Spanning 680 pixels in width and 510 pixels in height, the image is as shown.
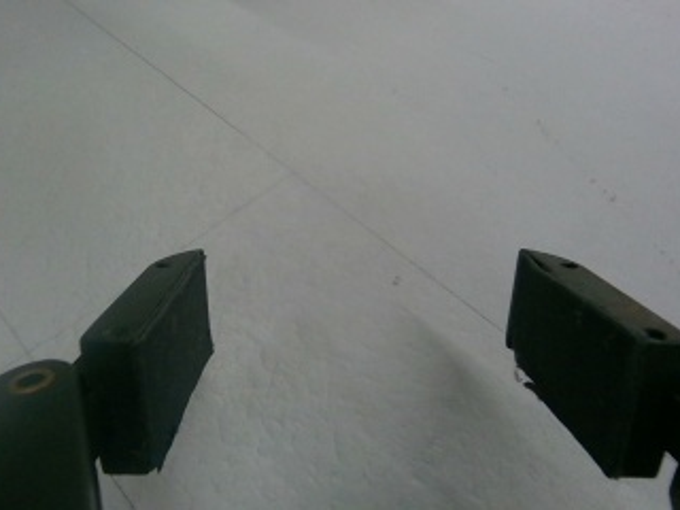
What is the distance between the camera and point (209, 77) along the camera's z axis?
181mm

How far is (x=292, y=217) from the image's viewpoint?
145 millimetres

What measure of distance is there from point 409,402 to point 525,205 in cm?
8.1

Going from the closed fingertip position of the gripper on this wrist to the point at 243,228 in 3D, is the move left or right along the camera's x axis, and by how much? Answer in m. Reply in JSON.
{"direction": "left", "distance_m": 0.033}

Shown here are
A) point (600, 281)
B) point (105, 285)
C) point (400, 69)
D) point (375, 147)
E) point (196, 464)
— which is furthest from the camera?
point (400, 69)

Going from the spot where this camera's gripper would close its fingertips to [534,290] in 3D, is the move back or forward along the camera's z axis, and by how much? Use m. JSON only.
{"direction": "back", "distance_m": 0.027}

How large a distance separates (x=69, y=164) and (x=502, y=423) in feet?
0.501

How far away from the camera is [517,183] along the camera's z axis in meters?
0.161

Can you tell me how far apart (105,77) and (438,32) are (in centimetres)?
14.6

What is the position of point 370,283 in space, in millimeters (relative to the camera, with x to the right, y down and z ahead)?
(9, 8, 133)

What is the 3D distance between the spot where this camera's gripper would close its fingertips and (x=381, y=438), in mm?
38

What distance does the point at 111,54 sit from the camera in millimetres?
186

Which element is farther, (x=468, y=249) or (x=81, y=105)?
(x=81, y=105)

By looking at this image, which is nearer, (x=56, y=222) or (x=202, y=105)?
(x=56, y=222)

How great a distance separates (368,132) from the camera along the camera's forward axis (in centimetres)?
17.0

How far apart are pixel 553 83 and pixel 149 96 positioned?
0.164 m

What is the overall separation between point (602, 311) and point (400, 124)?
0.394 ft

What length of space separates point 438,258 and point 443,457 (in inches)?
2.23

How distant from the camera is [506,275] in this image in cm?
13.9

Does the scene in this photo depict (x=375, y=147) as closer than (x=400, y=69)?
Yes

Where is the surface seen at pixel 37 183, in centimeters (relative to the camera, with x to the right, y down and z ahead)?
(-9.8, -2.3, 14.4)

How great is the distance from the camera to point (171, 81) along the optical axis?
179 millimetres

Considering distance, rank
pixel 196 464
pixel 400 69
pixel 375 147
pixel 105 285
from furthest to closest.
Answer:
pixel 400 69, pixel 375 147, pixel 105 285, pixel 196 464

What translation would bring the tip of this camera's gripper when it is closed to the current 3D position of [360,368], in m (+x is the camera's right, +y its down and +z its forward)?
(0.002, 0.023, 0.006)

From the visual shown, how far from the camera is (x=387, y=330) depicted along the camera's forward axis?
0.125 m

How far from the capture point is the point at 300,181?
0.153 metres

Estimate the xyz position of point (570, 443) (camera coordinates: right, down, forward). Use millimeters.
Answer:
(55, 45, 113)
